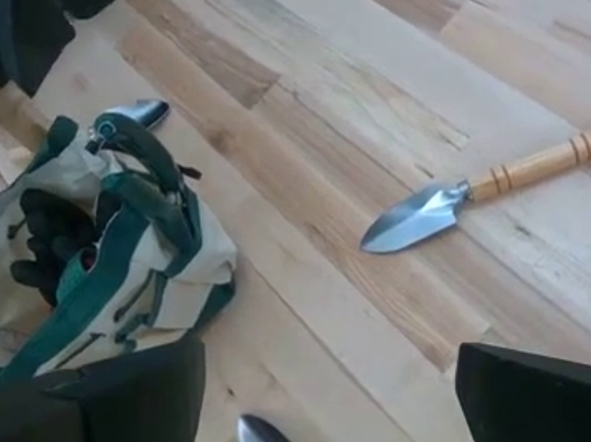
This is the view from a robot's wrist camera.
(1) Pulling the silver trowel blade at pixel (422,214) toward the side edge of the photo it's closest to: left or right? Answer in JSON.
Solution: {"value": "right"}
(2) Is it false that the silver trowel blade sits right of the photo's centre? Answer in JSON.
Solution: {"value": "no"}
